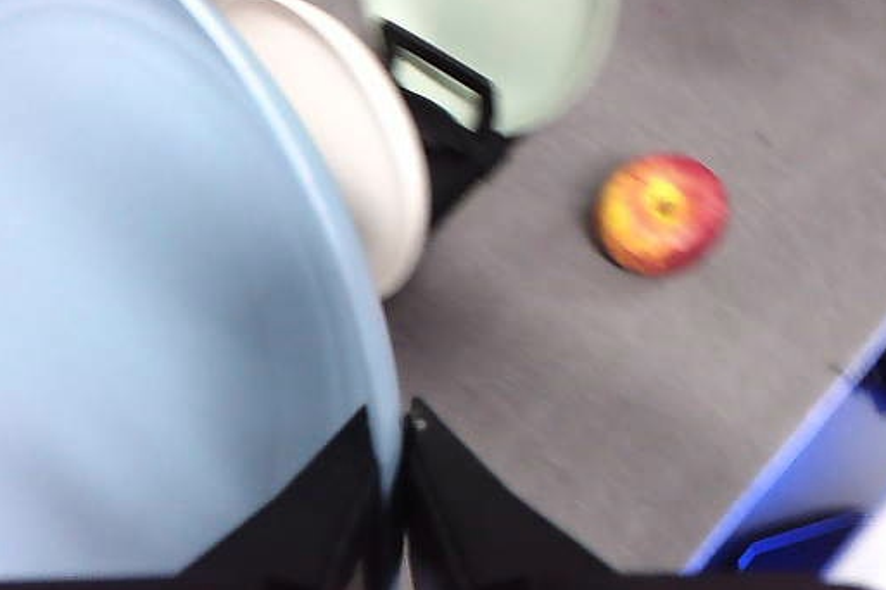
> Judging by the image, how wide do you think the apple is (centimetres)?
7.6cm
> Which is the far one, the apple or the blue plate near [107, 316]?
the apple
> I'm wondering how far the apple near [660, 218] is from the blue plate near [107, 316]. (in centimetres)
36.2cm
